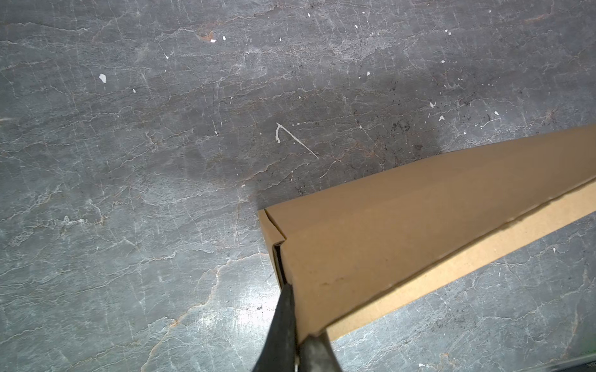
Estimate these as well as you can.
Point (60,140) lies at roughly 22.7 cm from the camera.
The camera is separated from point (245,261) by 25.7 cm.
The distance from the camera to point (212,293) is 24.8 cm.
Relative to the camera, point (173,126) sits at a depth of 25.1 cm.
